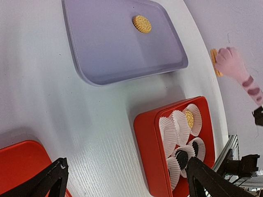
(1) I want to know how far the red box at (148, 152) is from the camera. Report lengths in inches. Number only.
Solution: 8.6
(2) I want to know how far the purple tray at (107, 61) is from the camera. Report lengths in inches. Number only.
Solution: 9.2
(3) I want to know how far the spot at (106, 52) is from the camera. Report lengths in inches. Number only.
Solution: 9.3
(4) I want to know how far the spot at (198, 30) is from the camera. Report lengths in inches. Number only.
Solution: 20.4
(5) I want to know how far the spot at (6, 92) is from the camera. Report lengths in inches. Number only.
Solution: 5.5
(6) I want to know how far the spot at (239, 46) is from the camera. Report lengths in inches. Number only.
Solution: 16.9
